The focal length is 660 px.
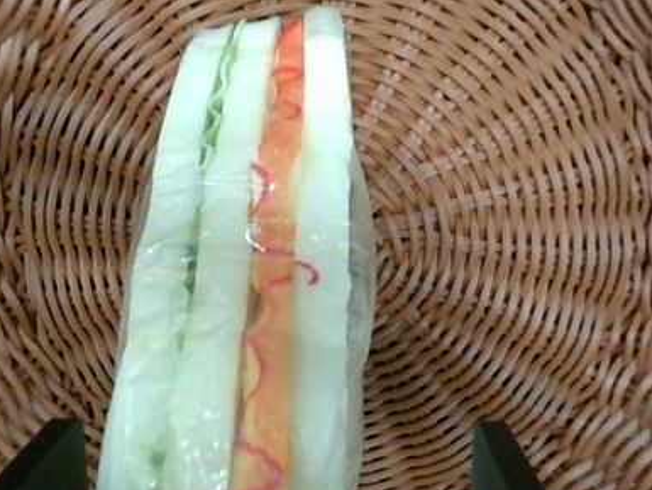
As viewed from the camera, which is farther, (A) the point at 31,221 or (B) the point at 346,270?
(A) the point at 31,221

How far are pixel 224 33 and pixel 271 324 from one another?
95 mm

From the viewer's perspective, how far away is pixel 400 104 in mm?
210

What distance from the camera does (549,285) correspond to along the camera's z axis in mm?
220

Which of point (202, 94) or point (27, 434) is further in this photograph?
point (27, 434)

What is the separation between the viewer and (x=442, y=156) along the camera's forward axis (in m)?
0.212

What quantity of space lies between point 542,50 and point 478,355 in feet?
0.340

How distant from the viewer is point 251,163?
0.521 feet

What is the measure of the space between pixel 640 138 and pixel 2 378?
229 millimetres

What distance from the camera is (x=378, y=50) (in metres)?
0.208

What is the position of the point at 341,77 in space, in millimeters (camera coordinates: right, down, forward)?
(4, -45, 175)

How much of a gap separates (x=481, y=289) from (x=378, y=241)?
3.9 centimetres

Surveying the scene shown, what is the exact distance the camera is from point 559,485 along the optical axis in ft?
0.736

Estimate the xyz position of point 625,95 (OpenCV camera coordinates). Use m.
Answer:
(0.098, -0.049, 0.210)

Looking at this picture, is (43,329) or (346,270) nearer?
(346,270)

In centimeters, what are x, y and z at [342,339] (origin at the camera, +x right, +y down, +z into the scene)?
(0.4, 2.0, 14.0)

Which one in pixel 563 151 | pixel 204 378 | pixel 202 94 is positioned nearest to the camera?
pixel 204 378

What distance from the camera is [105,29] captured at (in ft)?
0.693

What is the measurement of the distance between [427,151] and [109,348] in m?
0.131

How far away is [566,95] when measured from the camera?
206 mm

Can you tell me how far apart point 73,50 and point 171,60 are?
1.27 inches

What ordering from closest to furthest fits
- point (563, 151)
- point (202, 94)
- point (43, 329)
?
point (202, 94) → point (563, 151) → point (43, 329)

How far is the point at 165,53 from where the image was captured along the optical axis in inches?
8.31
